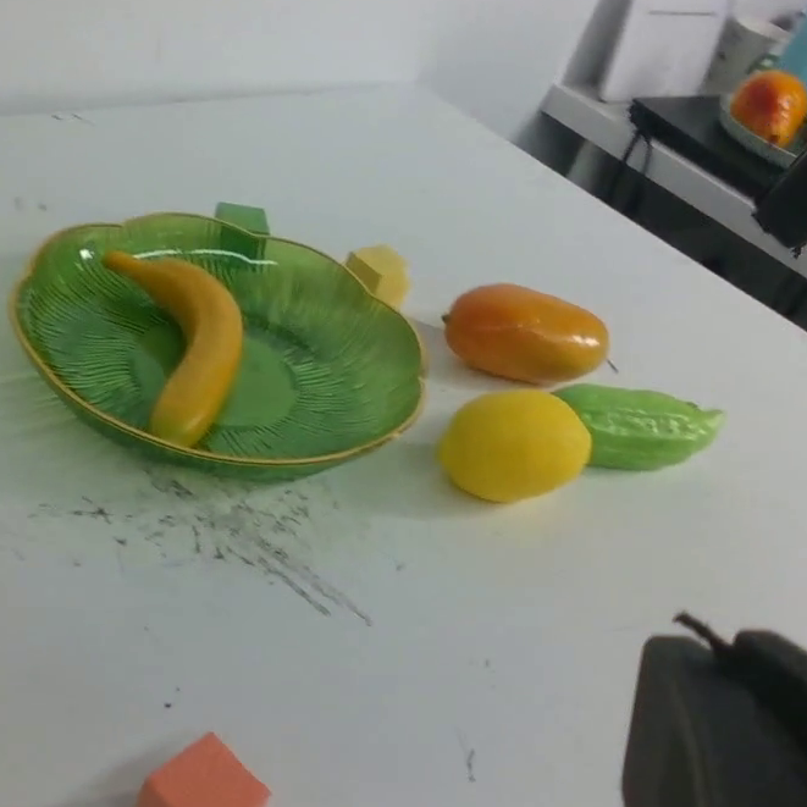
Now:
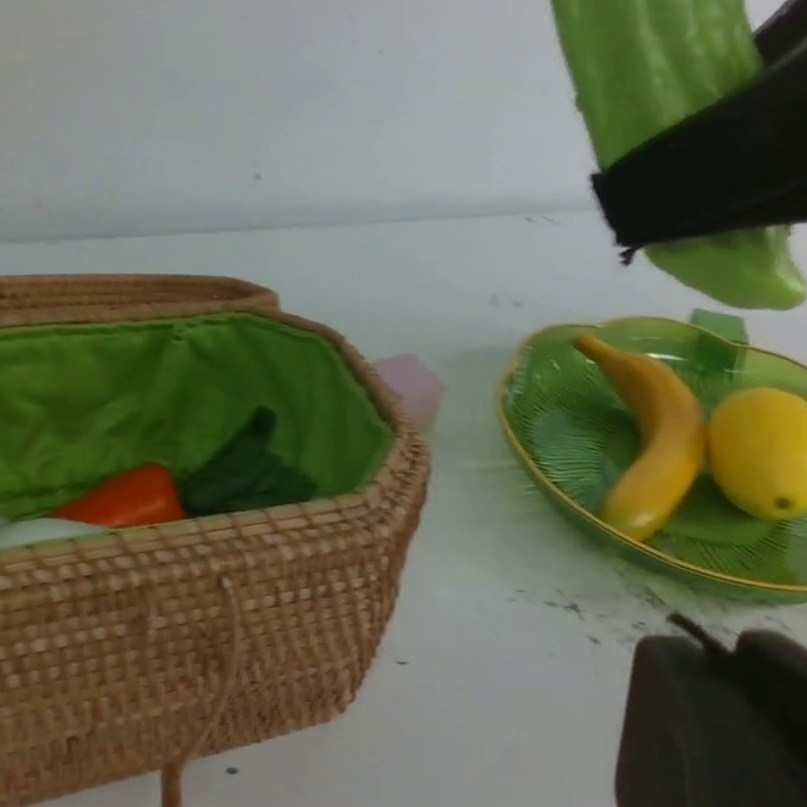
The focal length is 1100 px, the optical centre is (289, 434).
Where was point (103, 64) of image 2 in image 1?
out of view
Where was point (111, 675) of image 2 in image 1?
out of view
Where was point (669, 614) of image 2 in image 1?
[200, 505]
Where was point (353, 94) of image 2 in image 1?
out of view
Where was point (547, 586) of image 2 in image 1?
[77, 497]
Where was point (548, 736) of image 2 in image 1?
[78, 651]
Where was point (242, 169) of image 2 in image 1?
out of view
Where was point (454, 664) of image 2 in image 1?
out of view
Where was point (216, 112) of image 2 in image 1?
out of view
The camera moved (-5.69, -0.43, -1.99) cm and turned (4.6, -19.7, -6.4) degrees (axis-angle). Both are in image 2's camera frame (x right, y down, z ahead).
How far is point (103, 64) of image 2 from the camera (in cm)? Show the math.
Match in image 1: out of view, so can't triangulate
Estimated depth ≈ 75.6 cm
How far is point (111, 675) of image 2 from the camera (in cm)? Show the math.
Match in image 1: out of view, so can't triangulate
Estimated depth ≈ 41.1 cm
